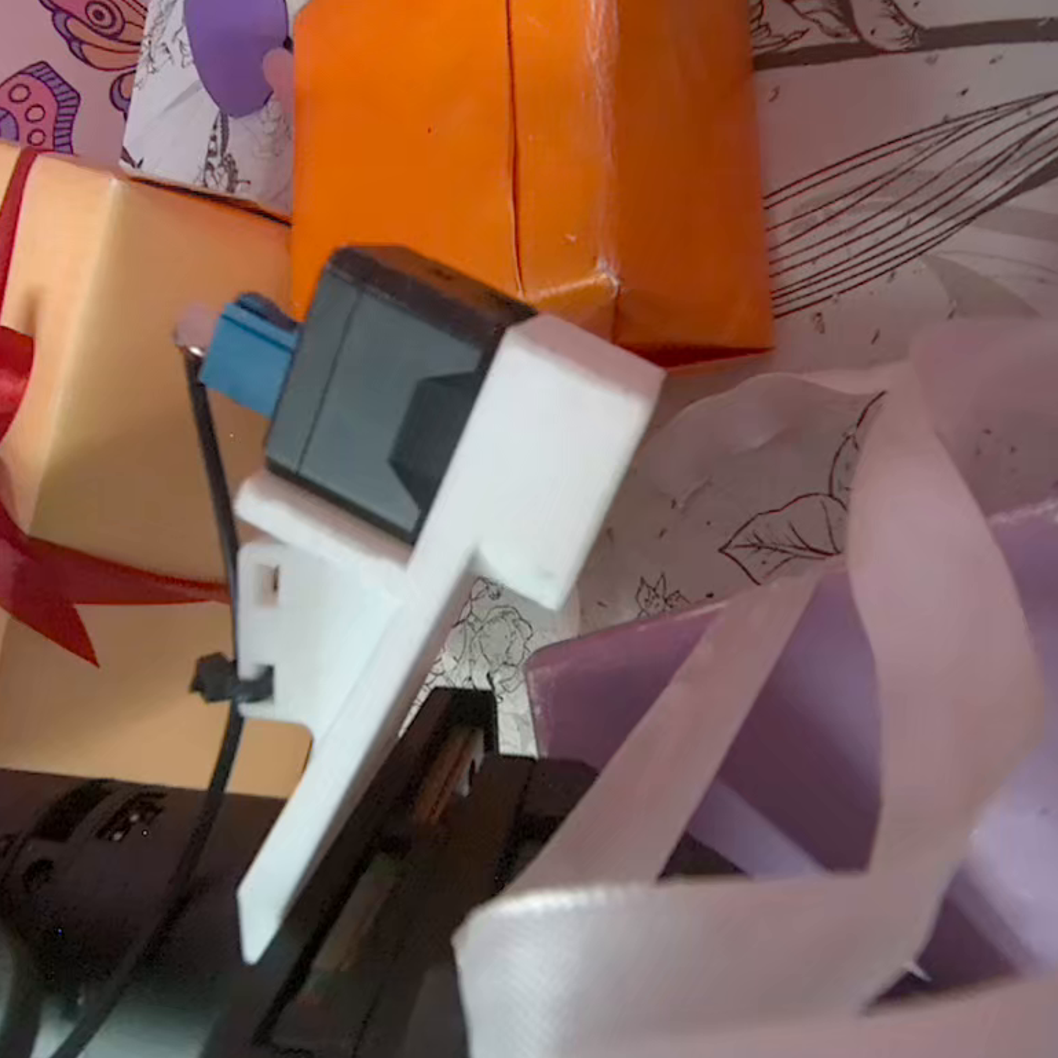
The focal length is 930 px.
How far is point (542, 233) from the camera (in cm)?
22.5
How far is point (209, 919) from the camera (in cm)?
14.4
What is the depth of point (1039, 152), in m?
0.220
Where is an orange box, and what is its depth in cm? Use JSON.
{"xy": [526, 127], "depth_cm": 23.3}
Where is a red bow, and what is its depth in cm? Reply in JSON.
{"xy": [30, 574], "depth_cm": 29.2}
